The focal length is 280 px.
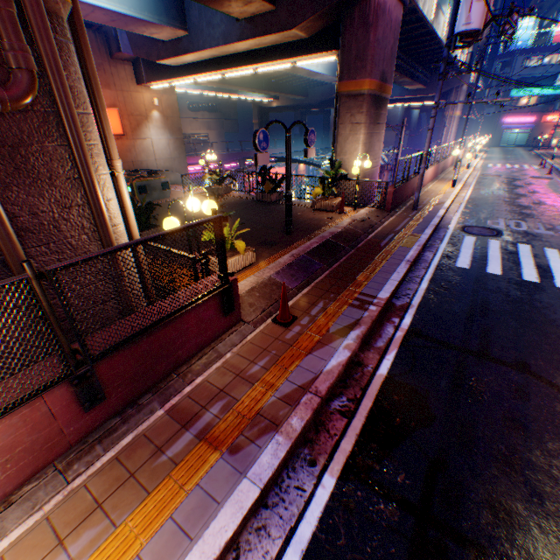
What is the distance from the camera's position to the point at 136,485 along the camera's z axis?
300cm

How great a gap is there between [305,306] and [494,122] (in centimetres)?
7273

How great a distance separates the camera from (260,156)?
738 cm

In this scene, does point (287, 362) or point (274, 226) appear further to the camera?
point (274, 226)

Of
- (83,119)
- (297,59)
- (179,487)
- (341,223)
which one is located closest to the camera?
(179,487)

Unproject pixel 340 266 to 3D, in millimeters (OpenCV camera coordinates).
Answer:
(1684, -376, 7754)

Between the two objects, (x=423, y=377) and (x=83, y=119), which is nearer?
(x=83, y=119)

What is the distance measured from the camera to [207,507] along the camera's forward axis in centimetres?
281

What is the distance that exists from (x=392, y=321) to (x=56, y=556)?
5.68 metres

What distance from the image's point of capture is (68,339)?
9.75 feet

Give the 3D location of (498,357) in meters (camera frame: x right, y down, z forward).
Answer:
(3.80, 1.35, 4.87)

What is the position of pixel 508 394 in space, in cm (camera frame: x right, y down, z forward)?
(343, 171, 420)

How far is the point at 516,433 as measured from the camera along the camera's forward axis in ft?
12.0

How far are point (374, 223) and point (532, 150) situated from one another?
5500cm

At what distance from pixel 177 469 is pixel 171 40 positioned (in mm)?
19658

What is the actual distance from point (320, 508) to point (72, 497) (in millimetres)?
2594

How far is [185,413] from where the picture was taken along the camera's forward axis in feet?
12.3

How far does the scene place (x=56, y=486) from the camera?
118 inches

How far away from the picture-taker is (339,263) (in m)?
7.91

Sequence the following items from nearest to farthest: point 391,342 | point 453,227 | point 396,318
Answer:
1. point 391,342
2. point 396,318
3. point 453,227

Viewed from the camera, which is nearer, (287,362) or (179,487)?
(179,487)

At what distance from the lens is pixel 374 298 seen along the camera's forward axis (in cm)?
623

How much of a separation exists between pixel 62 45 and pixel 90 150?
1.19 m
